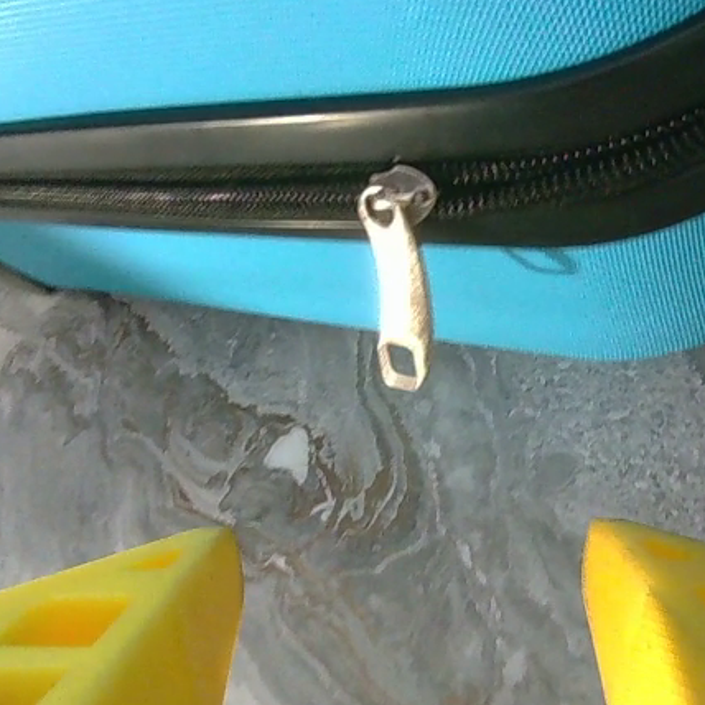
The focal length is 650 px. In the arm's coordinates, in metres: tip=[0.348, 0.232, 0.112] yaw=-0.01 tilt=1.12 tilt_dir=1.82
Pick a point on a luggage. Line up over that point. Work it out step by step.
Luggage: at (544, 134)
Spot straight below the gripper: (586, 636)
Error right in the picture ≈ 0.032 m (measured parallel to the ground, though from here the point appears left of the landing spot)
Error up in the picture ≈ 0.055 m
Picture right, in the arm's axes = (cos(yaw), sin(yaw)) = (cos(-0.01), sin(-0.01)) = (1.000, -0.010)
Picture up, in the arm's axes = (-sin(yaw), cos(yaw)) = (0.010, 1.000)
Move = error right * picture right + error up * picture up = 0.032 * (1.000, -0.010) + 0.055 * (0.010, 1.000) = (0.033, 0.055) m
Target = tip + move = (0.348, 0.232) + (0.033, 0.055) = (0.381, 0.287) m
Distance to move = sqrt(0.033^2 + 0.055^2) = 0.064 m
Lined up before moving (within 0.02 m)? 0.064 >= 0.02, so no
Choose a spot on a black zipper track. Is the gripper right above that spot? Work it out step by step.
Black zipper track: at (307, 200)
Spot straight below the gripper: (586, 636)
Error right in the picture ≈ -0.014 m
Error up in the picture ≈ 0.064 m
Picture right, in the arm's axes = (cos(yaw), sin(yaw)) = (cos(-0.01), sin(-0.01)) = (1.000, -0.010)
Picture up, in the arm's axes = (-sin(yaw), cos(yaw)) = (0.010, 1.000)
Move = error right * picture right + error up * picture up = -0.014 * (1.000, -0.010) + 0.064 * (0.010, 1.000) = (-0.013, 0.064) m
Target = tip + move = (0.348, 0.232) + (-0.013, 0.064) = (0.335, 0.296) m
Distance to move = sqrt((-0.013)^2 + 0.064^2) = 0.065 m
Lined up (within 0.02 m)? 0.065 >= 0.02, so no
